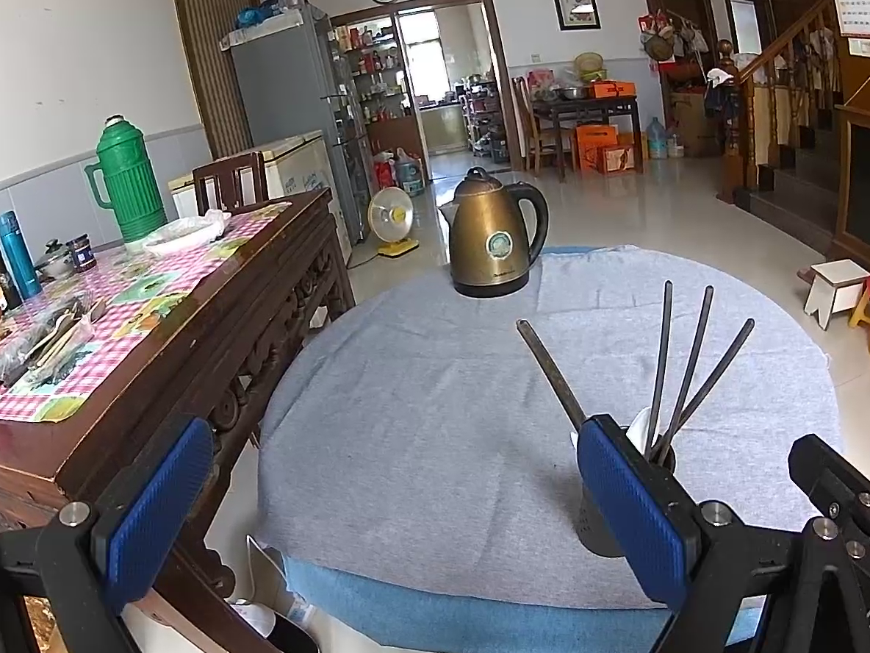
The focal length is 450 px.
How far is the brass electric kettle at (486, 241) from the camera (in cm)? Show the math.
True size: about 22.1 cm
Opposite edges: (468, 295), (505, 185)
Apparent size = sqrt((505 - 468)^2 + (295 - 185)^2) = 116 px
Depth = focal length * true size / apparent size = 450 * 22.1 / 116 = 85.7 cm
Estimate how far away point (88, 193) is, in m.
1.47
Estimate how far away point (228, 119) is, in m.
2.75
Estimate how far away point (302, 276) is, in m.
0.94
